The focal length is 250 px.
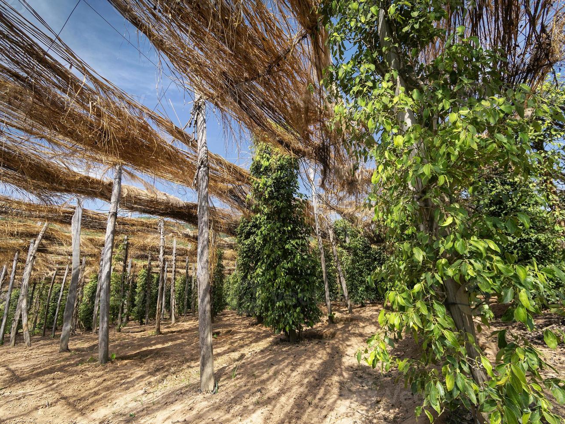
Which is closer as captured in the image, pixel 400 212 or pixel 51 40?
pixel 400 212

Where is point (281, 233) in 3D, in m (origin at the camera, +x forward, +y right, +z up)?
(6.12, -0.04, -0.54)

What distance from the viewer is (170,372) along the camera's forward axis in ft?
15.5

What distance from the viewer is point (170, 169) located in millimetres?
4271

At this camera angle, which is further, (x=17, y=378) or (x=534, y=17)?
(x=17, y=378)

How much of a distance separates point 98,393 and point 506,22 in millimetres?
6577

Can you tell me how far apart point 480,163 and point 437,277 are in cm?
67

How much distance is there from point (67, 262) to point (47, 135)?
12.9 meters

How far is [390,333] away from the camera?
1.44m

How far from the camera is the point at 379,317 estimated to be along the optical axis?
1.19 m

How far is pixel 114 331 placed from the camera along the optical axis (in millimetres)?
10639

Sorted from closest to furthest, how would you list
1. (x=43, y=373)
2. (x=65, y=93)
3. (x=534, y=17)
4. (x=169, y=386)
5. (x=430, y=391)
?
(x=430, y=391), (x=534, y=17), (x=65, y=93), (x=169, y=386), (x=43, y=373)

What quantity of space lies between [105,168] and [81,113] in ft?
5.99

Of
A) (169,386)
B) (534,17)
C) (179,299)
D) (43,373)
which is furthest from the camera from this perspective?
(179,299)

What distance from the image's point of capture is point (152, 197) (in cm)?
626

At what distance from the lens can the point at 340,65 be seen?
1707mm

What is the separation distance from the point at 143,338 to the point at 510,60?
1048 cm

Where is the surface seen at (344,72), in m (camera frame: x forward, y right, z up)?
(1.70, 0.42, 0.95)

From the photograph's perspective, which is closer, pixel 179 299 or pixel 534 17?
pixel 534 17

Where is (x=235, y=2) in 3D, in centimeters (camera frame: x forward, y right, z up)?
(159, -30, 134)

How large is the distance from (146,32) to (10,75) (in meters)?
1.44

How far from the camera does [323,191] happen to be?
13.2 feet

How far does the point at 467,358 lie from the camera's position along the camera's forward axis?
1145mm
